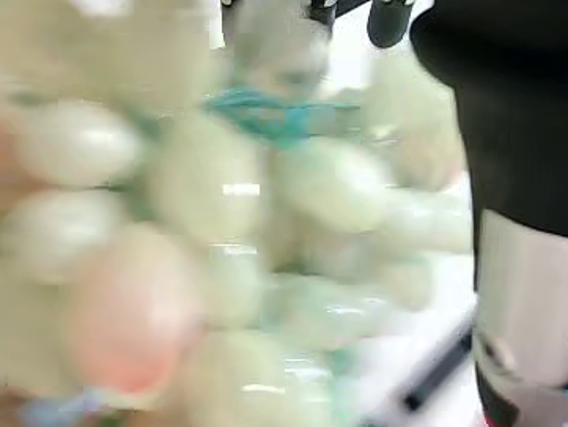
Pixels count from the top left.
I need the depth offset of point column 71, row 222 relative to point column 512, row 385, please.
1.4 inches
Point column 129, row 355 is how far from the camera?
3.9 inches
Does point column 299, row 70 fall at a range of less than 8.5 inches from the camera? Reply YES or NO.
YES
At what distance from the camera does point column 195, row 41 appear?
4.5 inches
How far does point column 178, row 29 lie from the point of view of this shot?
4.5 inches
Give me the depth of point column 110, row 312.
3.9 inches
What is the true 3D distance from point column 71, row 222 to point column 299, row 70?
2.9 inches
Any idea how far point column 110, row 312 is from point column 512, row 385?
2.8 inches
